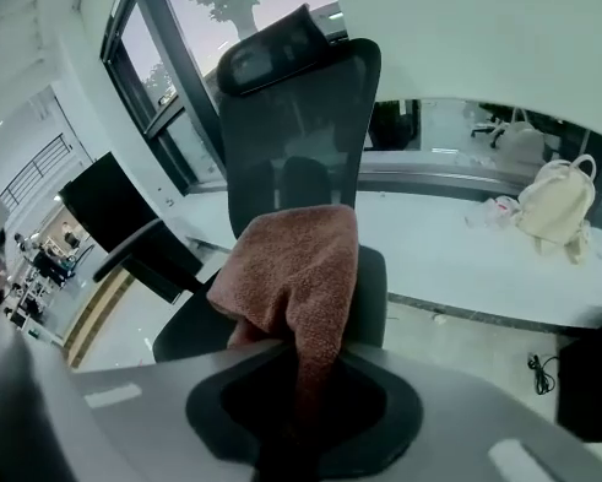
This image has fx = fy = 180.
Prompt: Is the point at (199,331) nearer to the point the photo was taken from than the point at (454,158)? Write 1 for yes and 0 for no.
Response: 1

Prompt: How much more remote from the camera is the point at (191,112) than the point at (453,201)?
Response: 0.290 m.

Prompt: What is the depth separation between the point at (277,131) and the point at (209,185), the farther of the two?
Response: 0.995 m.

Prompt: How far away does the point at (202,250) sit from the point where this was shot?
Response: 1.638 m.

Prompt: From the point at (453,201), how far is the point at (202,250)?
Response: 1.842 m.

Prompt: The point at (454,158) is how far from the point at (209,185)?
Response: 1.663 m.

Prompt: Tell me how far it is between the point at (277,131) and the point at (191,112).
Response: 0.754 m.

